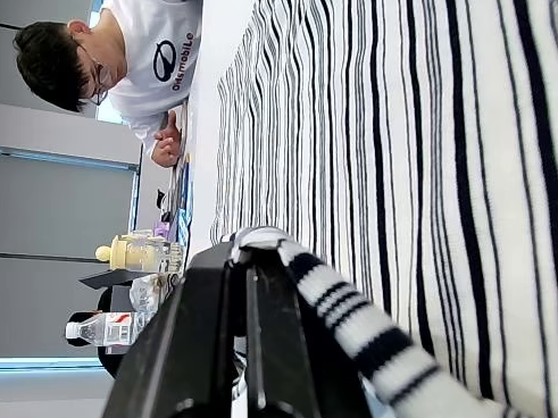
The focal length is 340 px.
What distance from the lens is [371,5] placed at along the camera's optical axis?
192mm

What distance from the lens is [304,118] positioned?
0.24 metres

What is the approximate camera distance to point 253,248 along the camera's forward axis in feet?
0.26

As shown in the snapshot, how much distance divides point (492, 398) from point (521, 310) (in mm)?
29

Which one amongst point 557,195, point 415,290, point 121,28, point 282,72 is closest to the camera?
point 557,195

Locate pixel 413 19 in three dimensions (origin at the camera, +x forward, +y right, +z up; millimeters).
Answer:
(164, 59, 83)

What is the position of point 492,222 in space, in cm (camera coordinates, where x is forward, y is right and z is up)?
(11.9, 6.9, -0.5)

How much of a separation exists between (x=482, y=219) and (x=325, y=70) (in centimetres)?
14.2

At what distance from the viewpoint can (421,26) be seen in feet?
0.52

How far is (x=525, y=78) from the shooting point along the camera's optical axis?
0.379 feet

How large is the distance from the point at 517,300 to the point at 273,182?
0.20 m

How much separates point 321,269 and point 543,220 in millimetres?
75

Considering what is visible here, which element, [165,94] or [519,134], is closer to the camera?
[519,134]

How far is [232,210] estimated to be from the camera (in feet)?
1.26

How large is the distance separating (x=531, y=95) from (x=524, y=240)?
4.4 cm

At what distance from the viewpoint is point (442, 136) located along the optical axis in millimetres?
141

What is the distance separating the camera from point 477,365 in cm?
11.5

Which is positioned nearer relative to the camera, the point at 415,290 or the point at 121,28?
the point at 415,290

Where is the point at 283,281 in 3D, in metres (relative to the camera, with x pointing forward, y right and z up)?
(0.072, 0.001, -0.015)

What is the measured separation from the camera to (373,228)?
0.17 m

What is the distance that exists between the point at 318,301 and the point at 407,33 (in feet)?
0.48

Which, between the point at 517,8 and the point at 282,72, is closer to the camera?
the point at 517,8

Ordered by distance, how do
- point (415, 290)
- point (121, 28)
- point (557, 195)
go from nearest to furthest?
1. point (557, 195)
2. point (415, 290)
3. point (121, 28)
